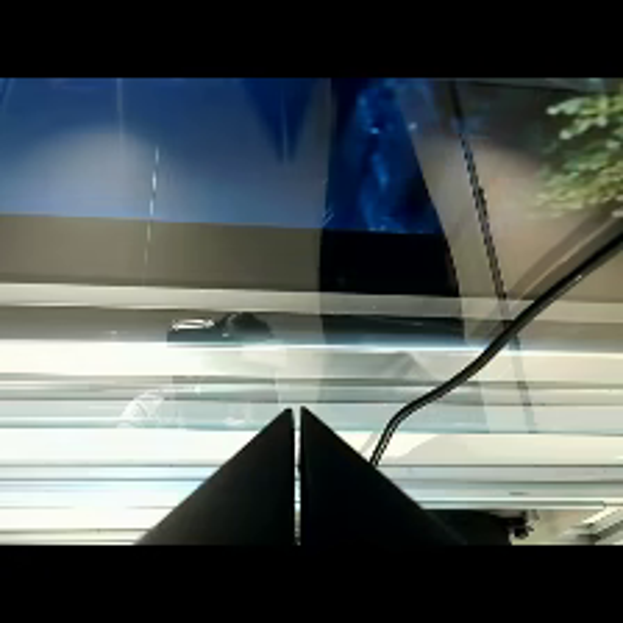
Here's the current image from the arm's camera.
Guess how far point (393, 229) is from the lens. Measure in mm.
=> 406 millimeters
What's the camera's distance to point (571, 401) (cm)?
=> 46.5 centimeters
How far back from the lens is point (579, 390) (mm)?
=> 461 millimeters
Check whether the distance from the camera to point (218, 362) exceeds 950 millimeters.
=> no
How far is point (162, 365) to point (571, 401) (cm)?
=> 29.5 centimeters
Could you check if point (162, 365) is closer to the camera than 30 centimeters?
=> no
